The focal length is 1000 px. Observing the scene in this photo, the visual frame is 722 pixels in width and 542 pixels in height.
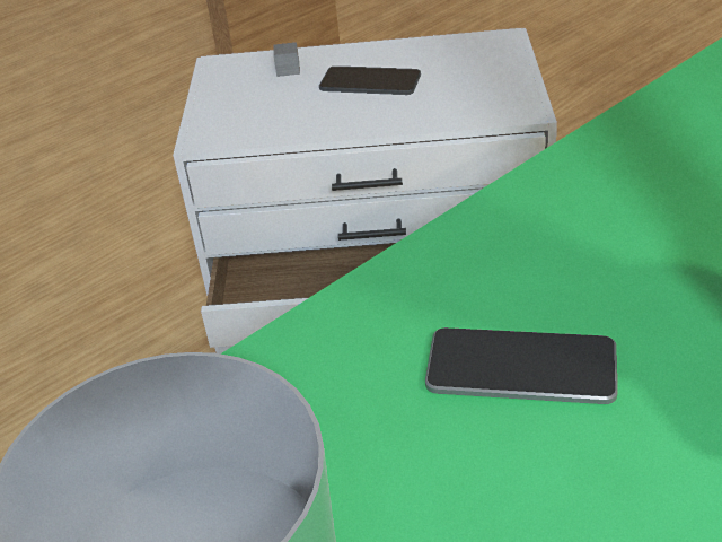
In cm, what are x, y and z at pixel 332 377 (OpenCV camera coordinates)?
(-2.3, 8.6, 80.4)

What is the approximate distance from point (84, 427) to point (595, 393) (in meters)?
0.373

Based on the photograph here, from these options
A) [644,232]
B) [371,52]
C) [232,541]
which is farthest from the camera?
[371,52]

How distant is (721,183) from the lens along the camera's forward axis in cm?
96.4

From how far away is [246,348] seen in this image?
84.0 cm

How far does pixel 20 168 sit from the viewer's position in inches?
94.21

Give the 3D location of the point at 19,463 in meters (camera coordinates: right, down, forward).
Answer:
(-0.214, 0.121, 0.625)

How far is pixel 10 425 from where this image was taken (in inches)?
67.88

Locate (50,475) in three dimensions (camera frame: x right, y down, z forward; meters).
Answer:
(-0.205, 0.135, 0.657)

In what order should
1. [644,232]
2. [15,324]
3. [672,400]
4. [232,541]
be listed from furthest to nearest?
[15,324] > [644,232] > [672,400] > [232,541]

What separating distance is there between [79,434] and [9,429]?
113.7cm

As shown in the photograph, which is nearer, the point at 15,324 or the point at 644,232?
the point at 644,232

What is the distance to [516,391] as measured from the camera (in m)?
0.763

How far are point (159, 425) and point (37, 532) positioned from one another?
0.107 meters

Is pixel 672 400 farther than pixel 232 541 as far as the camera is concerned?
Yes

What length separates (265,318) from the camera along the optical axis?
1.506m

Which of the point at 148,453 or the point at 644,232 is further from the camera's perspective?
the point at 644,232

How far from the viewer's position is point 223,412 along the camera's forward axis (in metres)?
0.699

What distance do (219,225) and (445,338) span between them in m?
0.788

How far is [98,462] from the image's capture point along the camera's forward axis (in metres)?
0.692

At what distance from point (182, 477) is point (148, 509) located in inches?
1.37

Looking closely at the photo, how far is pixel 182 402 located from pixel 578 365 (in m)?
0.306

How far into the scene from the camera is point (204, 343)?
1.843 meters
